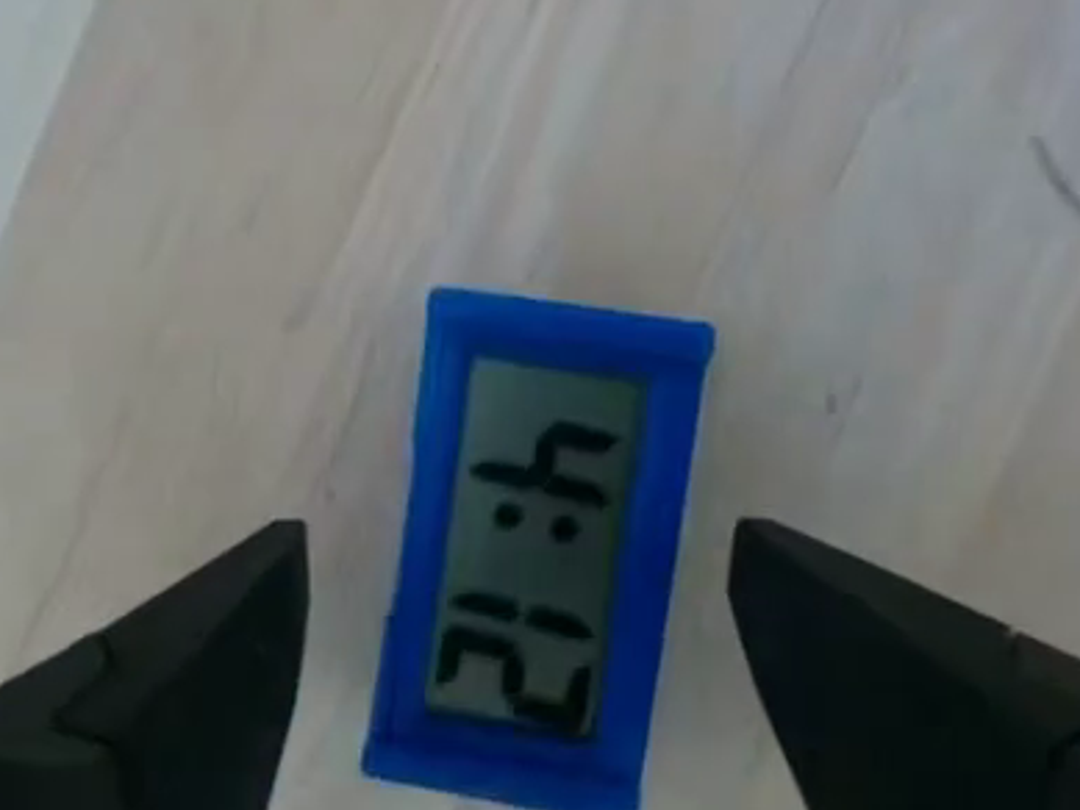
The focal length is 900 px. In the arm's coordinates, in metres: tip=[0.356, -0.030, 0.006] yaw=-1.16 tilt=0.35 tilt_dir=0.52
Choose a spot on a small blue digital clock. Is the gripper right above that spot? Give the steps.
Small blue digital clock: pixel (551, 450)
Where the gripper would land: (515, 549)
Offset right in the image ≈ 0.004 m
Offset up in the image ≈ 0.012 m
Image right, in the arm's axes = (cos(yaw), sin(yaw)) = (cos(-1.16), sin(-1.16)) = (0.399, -0.917)
Image up, in the arm's axes = (-sin(yaw), cos(yaw)) = (0.917, 0.399)
Move = offset right × image right + offset up × image up = 0.004 × (0.399, -0.917) + 0.012 × (0.917, 0.399) = (0.013, 0.001) m
New position = tip + move = (0.356, -0.030) + (0.013, 0.001) = (0.369, -0.029) m
Distance to move = √(0.013² + 0.001²) = 0.013 m
Lined up (within 0.02 m)? 0.013 < 0.02, so yes
